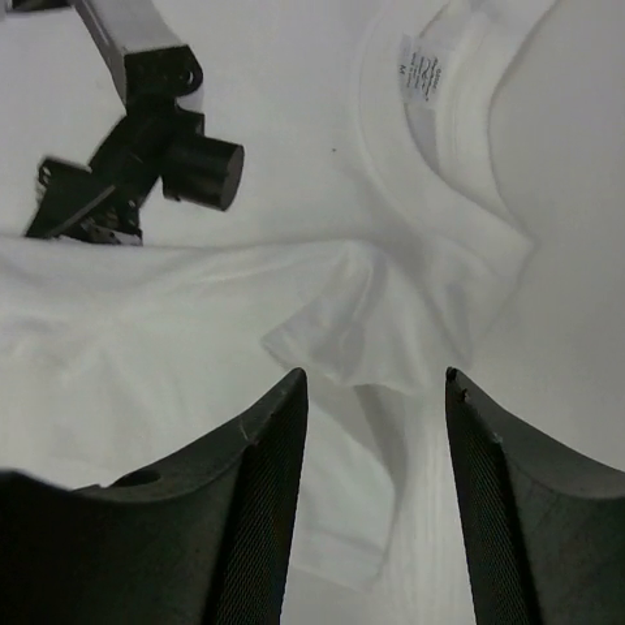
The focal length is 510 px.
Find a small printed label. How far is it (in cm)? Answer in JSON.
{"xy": [422, 70], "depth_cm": 26.8}
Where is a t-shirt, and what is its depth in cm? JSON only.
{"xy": [361, 267], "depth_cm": 26.0}
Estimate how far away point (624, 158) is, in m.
0.266
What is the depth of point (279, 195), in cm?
26.5
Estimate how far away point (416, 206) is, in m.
0.265
